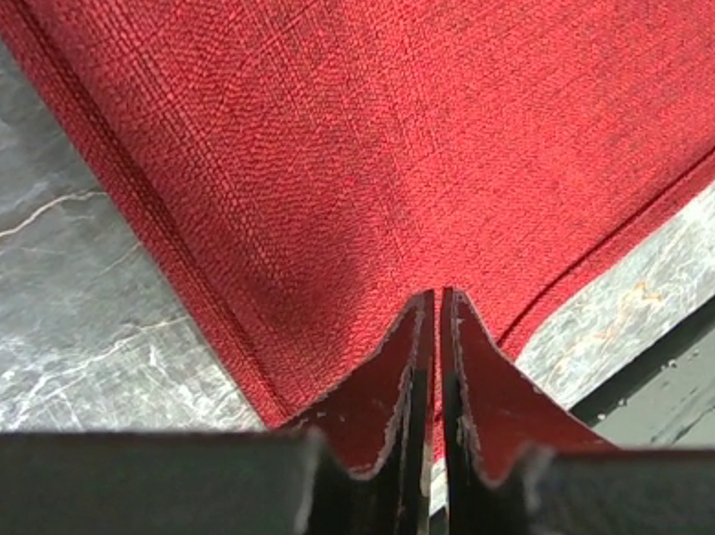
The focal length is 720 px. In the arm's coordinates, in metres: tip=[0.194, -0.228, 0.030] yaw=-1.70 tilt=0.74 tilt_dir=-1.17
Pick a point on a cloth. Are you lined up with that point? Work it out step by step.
Cloth: at (374, 41)
Where the gripper would land if lowered straight down: (377, 262)
Error right in the image ≈ 0.001 m
Error up in the image ≈ 0.051 m
Image right, in the arm's axes = (cos(yaw), sin(yaw)) = (cos(-1.70), sin(-1.70)) = (-0.129, -0.992)
Image up, in the arm's axes = (-sin(yaw), cos(yaw)) = (0.992, -0.129)
Move = error right * image right + error up * image up = 0.001 * (-0.129, -0.992) + 0.051 * (0.992, -0.129) = (0.050, -0.008) m
New position = tip + move = (0.194, -0.228) + (0.050, -0.008) = (0.244, -0.236) m
Distance to move = sqrt(0.050^2 + (-0.008)^2) = 0.051 m
Lined up (within 0.02 m)? 0.051 >= 0.02, so no
